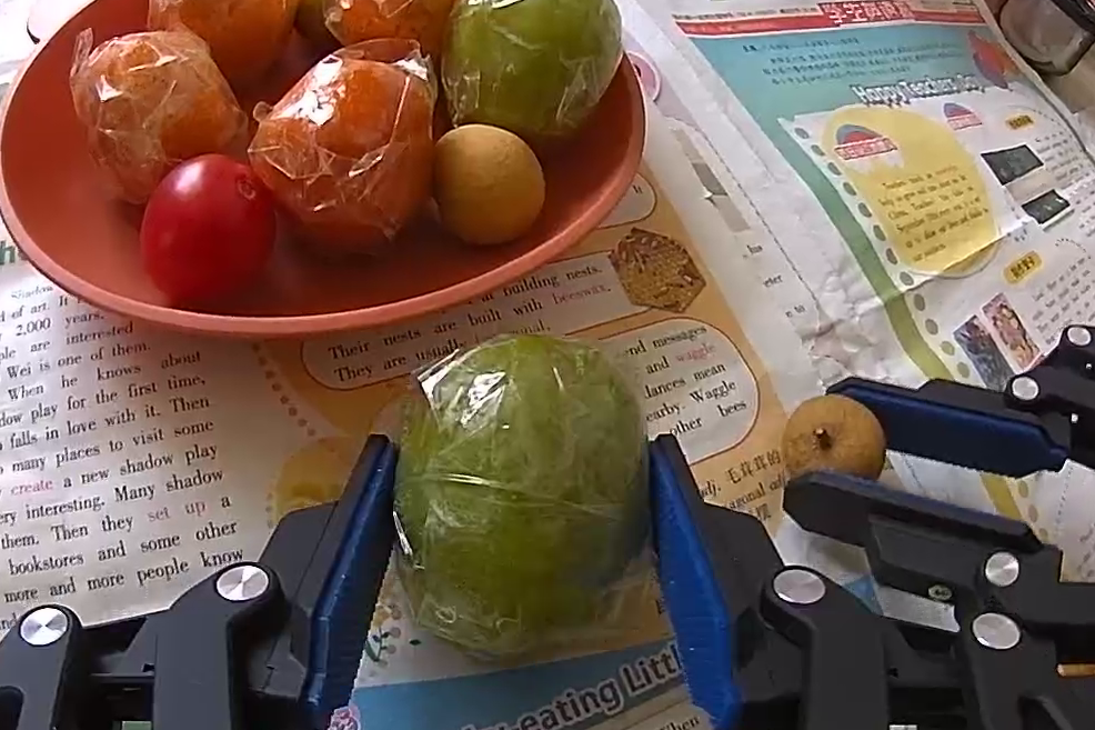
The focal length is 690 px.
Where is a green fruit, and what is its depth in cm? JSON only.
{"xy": [520, 473], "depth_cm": 9.6}
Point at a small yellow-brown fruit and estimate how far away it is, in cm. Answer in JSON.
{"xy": [490, 187], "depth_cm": 14.3}
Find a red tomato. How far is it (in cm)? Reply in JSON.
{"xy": [212, 218], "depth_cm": 11.8}
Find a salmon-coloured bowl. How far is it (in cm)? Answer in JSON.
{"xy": [76, 232], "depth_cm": 12.3}
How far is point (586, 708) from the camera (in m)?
0.11
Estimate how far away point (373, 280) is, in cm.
14.4
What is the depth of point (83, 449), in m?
0.12
